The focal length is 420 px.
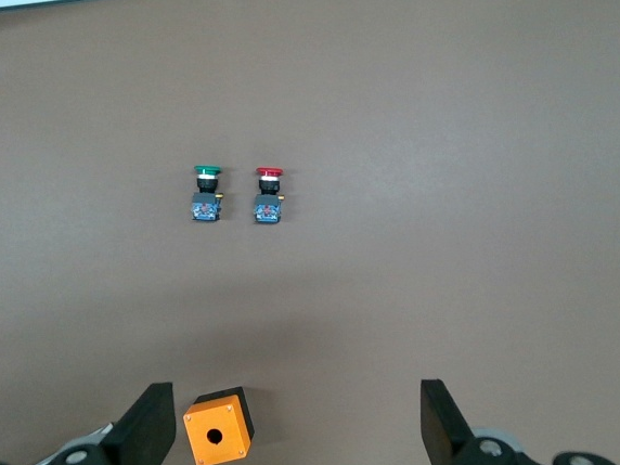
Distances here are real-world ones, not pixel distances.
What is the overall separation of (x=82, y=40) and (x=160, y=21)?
12.1 centimetres

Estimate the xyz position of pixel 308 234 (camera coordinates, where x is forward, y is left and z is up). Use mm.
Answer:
(623, 2, -3)

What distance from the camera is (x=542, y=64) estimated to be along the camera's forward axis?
1.920ft

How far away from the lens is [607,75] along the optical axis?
0.580 metres

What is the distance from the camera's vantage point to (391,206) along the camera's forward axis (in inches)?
24.10

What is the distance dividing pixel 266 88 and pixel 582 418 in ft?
2.239

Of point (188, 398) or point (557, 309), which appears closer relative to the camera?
point (557, 309)

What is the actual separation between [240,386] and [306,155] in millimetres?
363

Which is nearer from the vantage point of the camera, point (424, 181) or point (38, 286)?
point (424, 181)

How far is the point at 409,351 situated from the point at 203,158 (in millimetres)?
421

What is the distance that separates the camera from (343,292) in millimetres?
624

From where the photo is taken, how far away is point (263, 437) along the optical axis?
644mm

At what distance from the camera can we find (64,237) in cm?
64.8

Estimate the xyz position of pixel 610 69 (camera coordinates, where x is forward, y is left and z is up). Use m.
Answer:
(0.579, -0.429, 0.232)

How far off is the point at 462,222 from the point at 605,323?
26.1 cm

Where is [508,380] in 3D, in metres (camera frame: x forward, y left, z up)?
(0.613, -0.299, -0.223)

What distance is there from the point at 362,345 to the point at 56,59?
2.047ft

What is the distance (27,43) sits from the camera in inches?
25.02

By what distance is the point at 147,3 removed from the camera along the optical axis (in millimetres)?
620

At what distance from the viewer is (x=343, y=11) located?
23.65 inches
